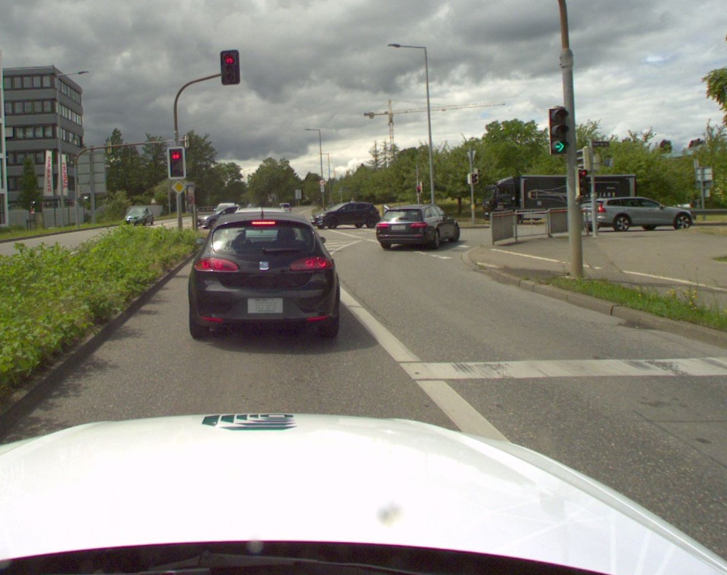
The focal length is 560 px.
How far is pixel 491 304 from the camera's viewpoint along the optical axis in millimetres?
9023

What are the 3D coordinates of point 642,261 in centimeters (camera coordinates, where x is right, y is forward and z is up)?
(629, 1502, 74)

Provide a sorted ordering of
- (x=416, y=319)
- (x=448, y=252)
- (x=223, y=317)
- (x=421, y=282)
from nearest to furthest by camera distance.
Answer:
(x=223, y=317) < (x=416, y=319) < (x=421, y=282) < (x=448, y=252)

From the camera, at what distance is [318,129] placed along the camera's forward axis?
216 feet

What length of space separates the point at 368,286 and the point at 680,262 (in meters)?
8.19

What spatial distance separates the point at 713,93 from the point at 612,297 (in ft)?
64.5

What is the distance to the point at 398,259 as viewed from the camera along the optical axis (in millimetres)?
15625

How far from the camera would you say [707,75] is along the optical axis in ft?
77.9

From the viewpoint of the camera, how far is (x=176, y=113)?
18251 mm

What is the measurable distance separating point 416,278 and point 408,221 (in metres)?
6.54

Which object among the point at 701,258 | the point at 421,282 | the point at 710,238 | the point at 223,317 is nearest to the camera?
the point at 223,317

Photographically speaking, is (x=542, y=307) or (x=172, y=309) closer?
(x=172, y=309)

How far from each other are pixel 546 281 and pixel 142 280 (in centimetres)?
672

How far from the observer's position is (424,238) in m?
18.1

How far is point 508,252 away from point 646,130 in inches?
2053

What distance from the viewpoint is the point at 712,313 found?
24.4ft

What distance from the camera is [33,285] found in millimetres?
7506

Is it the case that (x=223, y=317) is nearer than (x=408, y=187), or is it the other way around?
(x=223, y=317)

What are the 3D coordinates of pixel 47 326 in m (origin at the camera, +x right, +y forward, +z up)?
(-3.03, 4.93, -0.41)

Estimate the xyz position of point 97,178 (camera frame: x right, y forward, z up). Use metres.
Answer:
(-20.68, 39.44, 8.05)

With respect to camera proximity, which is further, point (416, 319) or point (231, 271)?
point (416, 319)

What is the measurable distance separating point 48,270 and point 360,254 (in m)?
10.6

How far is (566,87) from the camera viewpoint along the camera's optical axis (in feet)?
34.6
